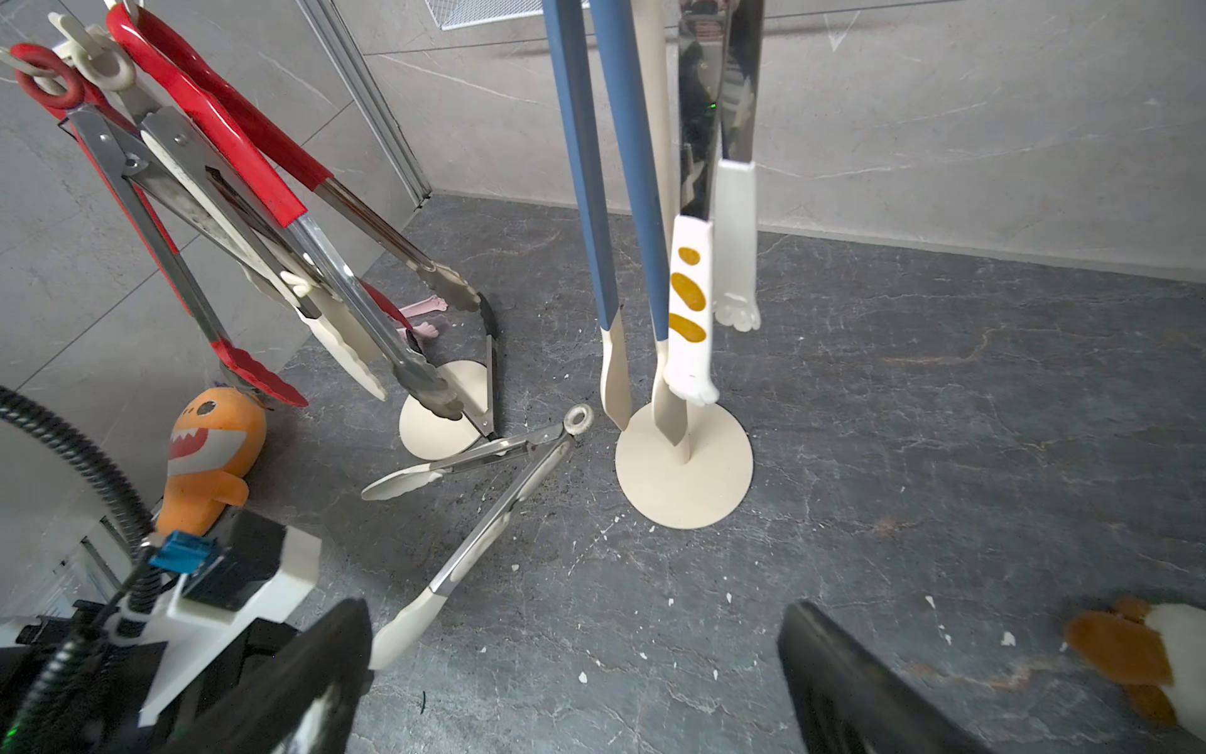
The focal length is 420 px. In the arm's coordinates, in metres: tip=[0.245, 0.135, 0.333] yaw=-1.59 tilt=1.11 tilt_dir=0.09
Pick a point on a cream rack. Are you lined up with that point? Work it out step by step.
Cream rack: pixel (708, 487)
Where the gripper would land, going straight down: (667, 687)
Gap right in the picture ≈ 0.058 m
Gap up in the picture ≈ 0.153 m
Picture right, in the arm's axes = (cos(yaw), sin(yaw)) = (cos(-1.59), sin(-1.59)) = (-0.019, -1.000)
Picture up, in the arm's axes = (-sin(yaw), cos(yaw)) = (1.000, -0.019)
Move = gap right · picture right + gap up · picture up = 0.058 · (-0.019, -1.000) + 0.153 · (1.000, -0.019) = (0.152, -0.061) m
Target = tip + move = (0.245, 0.135) + (0.152, -0.061) = (0.397, 0.074) m
Length of the move = √(0.152² + (-0.061)²) = 0.164 m
Lined up (within 0.02 m)? 0.164 ≥ 0.02, so no
